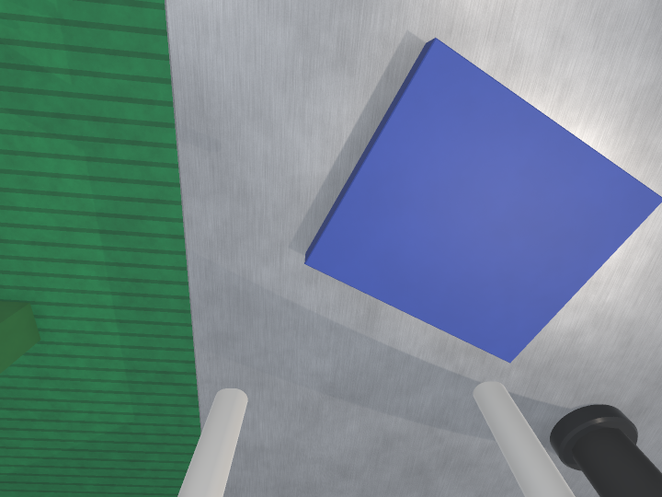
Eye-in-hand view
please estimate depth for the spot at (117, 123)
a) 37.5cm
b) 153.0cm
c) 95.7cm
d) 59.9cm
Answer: c
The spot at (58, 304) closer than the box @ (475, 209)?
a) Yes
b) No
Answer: b
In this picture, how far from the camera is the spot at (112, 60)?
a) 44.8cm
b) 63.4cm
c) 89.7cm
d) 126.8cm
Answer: c
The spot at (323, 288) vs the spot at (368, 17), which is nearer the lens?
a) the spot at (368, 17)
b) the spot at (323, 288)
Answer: a
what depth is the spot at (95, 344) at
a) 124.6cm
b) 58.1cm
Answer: a
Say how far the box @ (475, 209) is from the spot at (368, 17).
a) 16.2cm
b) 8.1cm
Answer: a
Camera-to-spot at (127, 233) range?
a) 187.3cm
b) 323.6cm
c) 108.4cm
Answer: c
